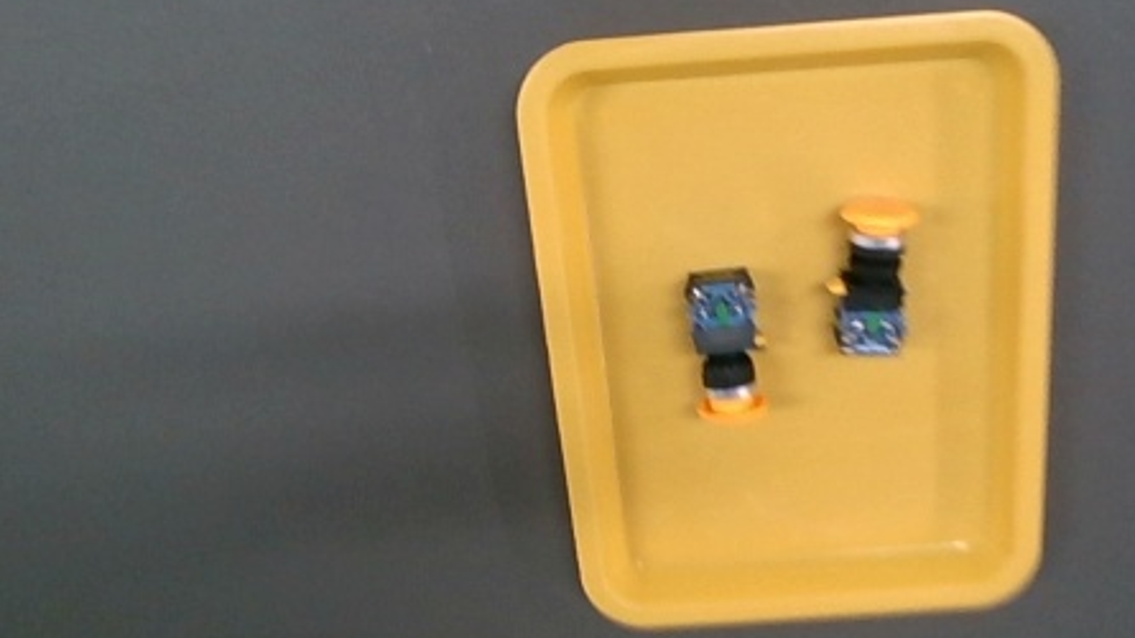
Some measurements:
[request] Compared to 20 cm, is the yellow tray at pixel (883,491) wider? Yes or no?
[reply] yes
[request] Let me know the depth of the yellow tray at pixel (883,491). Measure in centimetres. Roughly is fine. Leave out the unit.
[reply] 58
